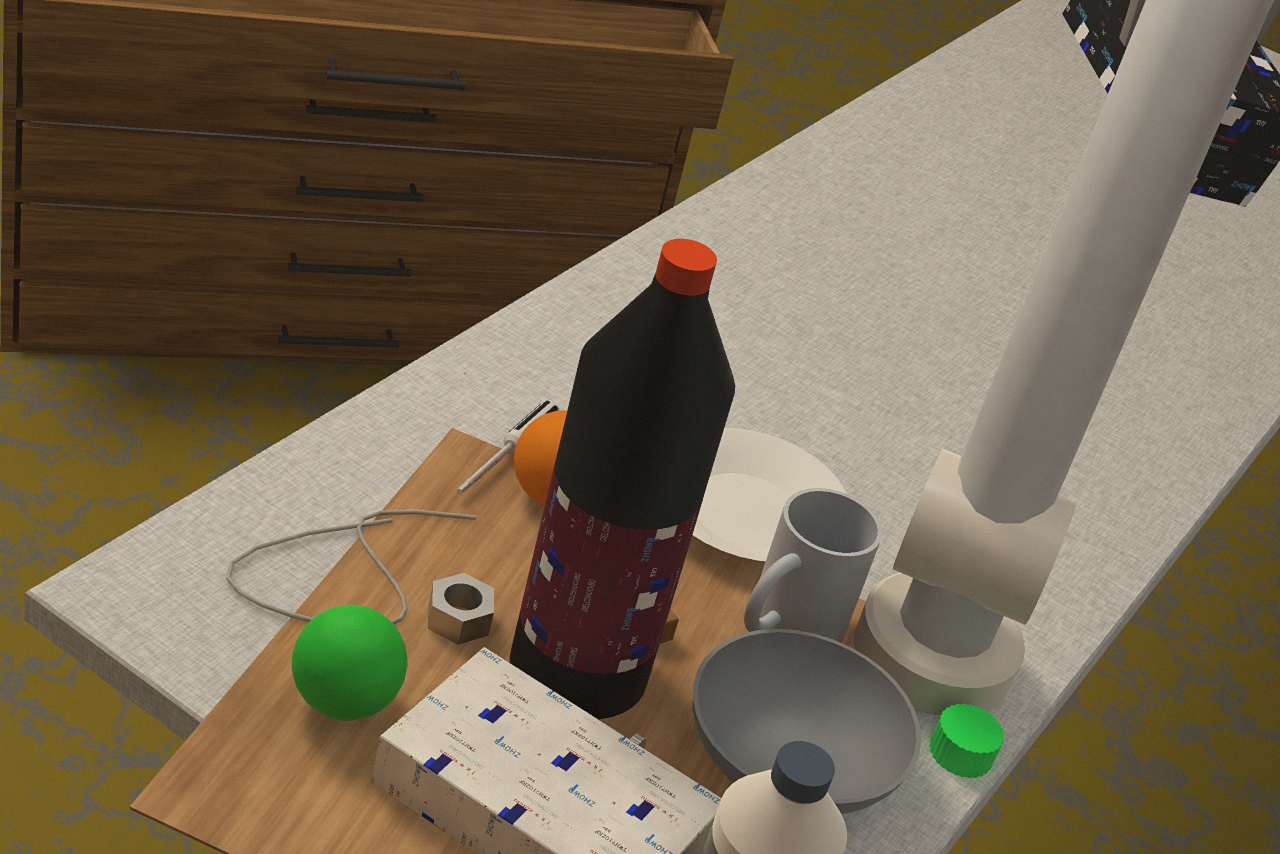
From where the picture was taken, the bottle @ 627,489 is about 1056 mm away.
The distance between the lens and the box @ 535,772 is 1071 mm.
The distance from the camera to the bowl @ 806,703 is 1206 mm.
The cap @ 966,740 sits 1191 mm from the camera.
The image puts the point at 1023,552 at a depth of 1163 mm.
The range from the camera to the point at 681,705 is 1193 mm.
